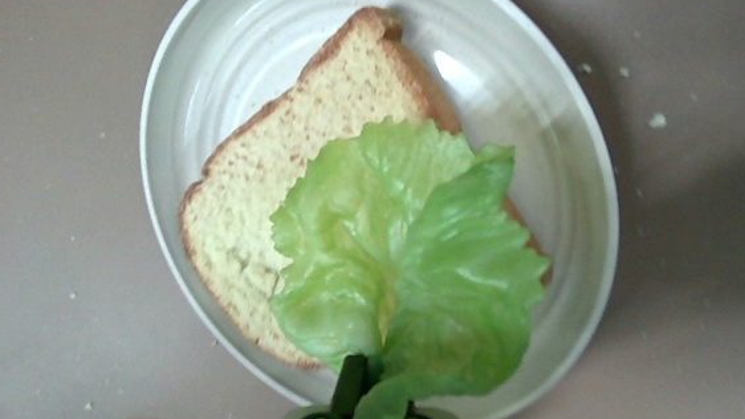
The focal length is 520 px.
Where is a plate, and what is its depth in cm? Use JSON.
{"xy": [236, 45], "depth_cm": 20.3}
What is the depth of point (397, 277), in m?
0.150
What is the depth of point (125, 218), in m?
0.283
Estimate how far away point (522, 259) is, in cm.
14.6
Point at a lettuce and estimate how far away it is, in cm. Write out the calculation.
Position in the image: (414, 275)
Edges: (298, 346), (543, 257)
Size in pixels = √((543 − 298)² + (346 − 257)²) = 261 px
Real size ≈ 7.9 cm
Depth = focal length × real size / size in pixels = 520 × 7.9 / 261 = 15.7 cm
